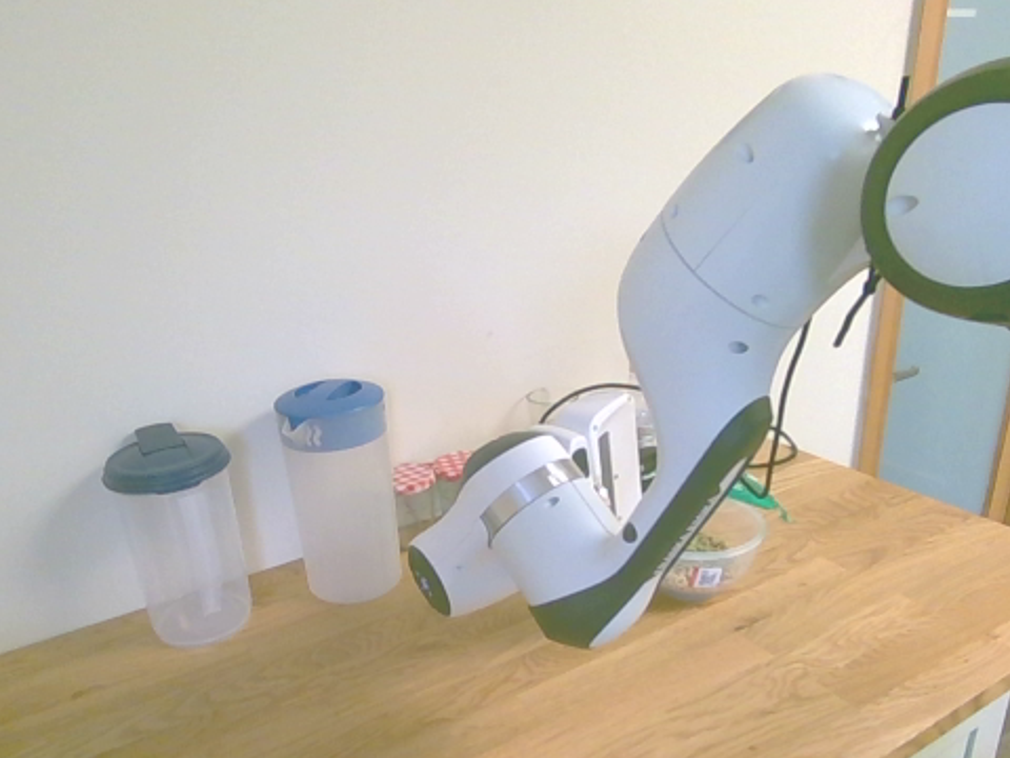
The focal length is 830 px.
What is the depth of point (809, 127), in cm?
40.9
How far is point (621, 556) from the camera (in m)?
0.585
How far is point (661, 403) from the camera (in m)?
0.514
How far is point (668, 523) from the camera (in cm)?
54.9
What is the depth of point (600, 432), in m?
0.772
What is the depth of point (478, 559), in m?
0.679
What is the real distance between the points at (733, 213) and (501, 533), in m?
0.300
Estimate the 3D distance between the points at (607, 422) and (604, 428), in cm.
0.7
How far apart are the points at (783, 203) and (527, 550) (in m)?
0.310
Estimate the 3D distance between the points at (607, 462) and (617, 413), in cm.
4.8
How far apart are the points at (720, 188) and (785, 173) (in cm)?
3.5
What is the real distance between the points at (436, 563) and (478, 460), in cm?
9.3
